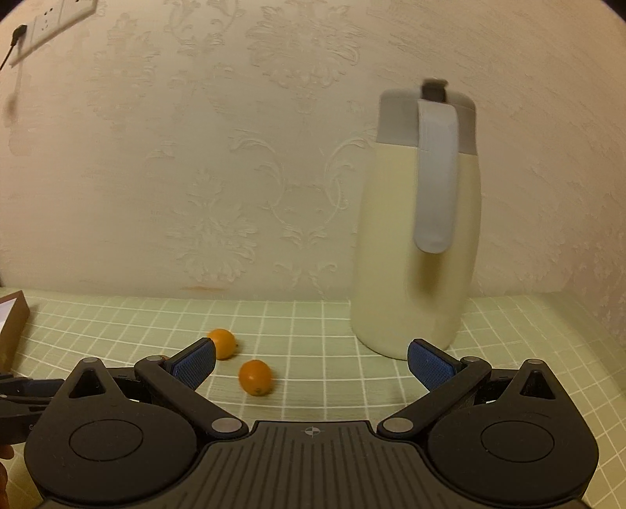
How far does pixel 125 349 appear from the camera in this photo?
0.299 meters

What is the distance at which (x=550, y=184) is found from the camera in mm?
339

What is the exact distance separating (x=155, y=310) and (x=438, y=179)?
381mm

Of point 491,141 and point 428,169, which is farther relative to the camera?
point 491,141

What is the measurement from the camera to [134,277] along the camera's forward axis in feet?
1.367

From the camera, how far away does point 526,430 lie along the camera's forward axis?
1.80 inches

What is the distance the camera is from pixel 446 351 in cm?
30.6

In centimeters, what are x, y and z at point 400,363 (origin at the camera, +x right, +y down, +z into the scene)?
(9.4, 9.9, 29.5)

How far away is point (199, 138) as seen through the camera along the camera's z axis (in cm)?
32.8

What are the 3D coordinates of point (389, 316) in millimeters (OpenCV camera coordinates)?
(75, 44, 277)

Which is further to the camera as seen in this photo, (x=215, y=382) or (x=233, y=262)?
(x=233, y=262)

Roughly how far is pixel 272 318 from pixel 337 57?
337 mm

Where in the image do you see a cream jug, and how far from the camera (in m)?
(418, 234), 0.188 m

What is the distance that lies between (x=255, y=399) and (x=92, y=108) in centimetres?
45.8

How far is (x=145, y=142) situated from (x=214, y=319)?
26.1 centimetres

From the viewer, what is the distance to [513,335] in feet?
1.044

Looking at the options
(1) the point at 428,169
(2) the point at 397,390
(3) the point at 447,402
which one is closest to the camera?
(3) the point at 447,402

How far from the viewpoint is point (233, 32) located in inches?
10.41

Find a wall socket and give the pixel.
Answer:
(58, 19)
